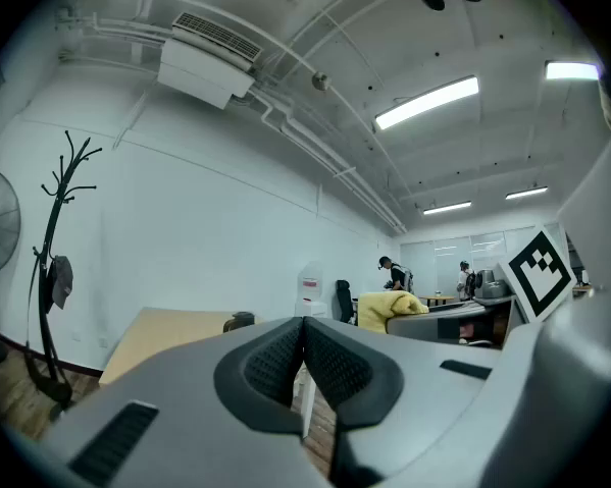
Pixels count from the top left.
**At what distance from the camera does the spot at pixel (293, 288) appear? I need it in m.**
2.337 m

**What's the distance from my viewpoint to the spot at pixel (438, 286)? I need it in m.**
4.501 m

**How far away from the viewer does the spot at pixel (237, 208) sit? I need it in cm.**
189.3 cm

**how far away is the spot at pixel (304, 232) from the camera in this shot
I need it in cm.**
267.0 cm

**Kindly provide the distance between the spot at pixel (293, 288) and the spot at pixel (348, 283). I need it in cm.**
144.4 cm

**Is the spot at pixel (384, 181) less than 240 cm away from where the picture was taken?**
no

